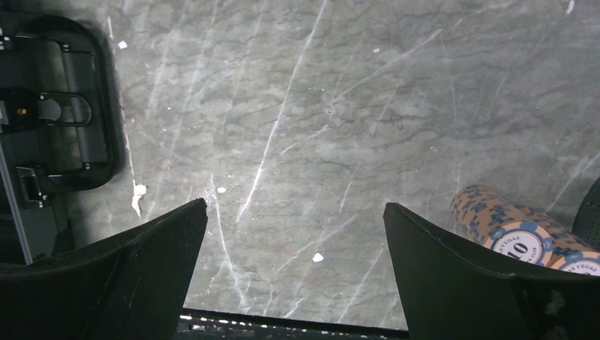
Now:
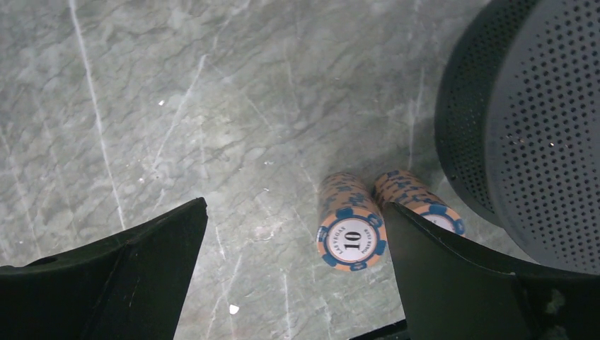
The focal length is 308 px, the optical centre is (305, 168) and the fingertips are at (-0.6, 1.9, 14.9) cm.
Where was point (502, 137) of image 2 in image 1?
out of view
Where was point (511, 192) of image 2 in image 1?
out of view
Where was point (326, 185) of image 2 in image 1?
[470, 192]
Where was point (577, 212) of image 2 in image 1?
out of view
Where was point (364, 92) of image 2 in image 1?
[553, 130]
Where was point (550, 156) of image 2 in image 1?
out of view
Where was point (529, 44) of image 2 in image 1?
out of view
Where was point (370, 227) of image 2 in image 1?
[540, 248]
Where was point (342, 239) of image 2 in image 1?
[509, 246]
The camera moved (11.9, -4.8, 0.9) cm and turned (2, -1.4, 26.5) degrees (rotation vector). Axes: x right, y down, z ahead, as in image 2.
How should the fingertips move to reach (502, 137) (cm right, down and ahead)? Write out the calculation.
Match in image 1: out of view, so can't triangulate
Depth ~ 15.7 cm
Right of the camera ~ 10.2 cm
Down from the camera ~ -1.6 cm
From the fingertips = (right, down, depth) - fingertips = (10.2, -1.6, 15.7) - (-0.6, 1.9, 14.9) = (10.8, -3.5, 0.8) cm
Is that point where the fingertips would close? no
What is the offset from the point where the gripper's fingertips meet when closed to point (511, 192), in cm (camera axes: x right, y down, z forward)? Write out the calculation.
Match in image 1: out of view, so can't triangulate
Depth ~ 16.5 cm
Right of the camera ~ 11.2 cm
Down from the camera ~ 1.3 cm
From the fingertips = (right, down, depth) - fingertips = (11.2, 1.3, 16.5) - (-0.6, 1.9, 14.9) = (11.8, -0.6, 1.6) cm
Is that point where the fingertips would close? no
